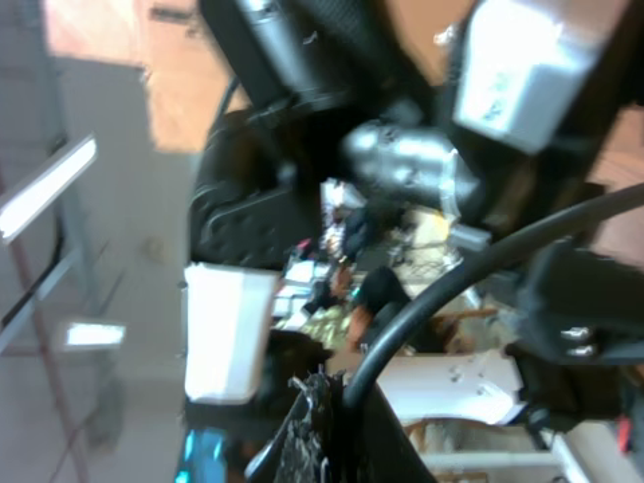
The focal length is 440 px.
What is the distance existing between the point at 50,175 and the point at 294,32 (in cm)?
347.8

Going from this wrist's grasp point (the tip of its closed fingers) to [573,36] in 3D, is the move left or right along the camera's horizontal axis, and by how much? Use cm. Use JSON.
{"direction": "right", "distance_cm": 4.4}

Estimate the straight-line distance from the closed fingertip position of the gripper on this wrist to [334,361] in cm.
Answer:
34.0

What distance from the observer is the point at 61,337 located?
12.341 ft

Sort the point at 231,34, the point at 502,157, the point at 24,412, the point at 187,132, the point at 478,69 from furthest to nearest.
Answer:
the point at 24,412 → the point at 187,132 → the point at 231,34 → the point at 502,157 → the point at 478,69

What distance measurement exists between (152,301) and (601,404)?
4.256m

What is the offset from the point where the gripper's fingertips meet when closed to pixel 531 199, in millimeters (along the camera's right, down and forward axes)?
(69, -50, 56)

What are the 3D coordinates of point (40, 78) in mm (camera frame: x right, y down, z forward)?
(-2239, -1306, 3622)

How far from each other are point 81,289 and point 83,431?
1325mm

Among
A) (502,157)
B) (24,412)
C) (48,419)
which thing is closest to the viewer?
(502,157)

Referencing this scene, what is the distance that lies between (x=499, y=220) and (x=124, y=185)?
4.032 meters

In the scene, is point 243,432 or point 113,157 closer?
point 243,432

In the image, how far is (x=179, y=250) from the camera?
3.999 metres

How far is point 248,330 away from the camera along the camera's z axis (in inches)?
11.92

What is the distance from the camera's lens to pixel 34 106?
11.882 ft

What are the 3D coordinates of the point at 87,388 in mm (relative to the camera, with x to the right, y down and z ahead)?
(-2155, 1362, 4179)

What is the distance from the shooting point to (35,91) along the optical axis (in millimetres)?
3606

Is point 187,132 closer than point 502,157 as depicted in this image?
No

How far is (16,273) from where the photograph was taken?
331.7cm

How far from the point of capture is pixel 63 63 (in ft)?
11.016

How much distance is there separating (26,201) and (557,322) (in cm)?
330.2

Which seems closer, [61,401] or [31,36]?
[31,36]

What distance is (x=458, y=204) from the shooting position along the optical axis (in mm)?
155

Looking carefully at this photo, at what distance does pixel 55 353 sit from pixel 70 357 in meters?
0.145

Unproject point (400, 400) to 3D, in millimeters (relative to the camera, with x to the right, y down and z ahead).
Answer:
(78, 157, 425)

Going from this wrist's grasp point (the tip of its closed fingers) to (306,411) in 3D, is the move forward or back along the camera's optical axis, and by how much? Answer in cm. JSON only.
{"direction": "back", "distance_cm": 2.1}

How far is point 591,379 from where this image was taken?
440mm
